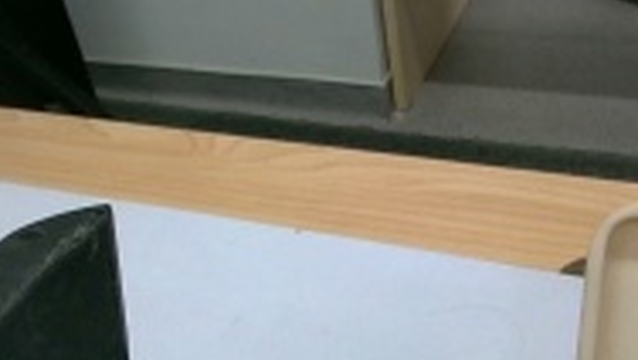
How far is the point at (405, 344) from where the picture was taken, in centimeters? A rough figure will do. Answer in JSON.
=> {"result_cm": 30}
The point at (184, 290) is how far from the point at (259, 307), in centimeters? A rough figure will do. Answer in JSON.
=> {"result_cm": 4}
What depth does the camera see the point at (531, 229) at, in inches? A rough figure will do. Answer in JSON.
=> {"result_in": 14}
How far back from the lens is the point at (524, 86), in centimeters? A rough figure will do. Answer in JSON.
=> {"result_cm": 162}
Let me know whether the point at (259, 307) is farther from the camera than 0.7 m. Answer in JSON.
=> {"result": false}
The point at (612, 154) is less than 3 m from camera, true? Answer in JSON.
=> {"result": true}
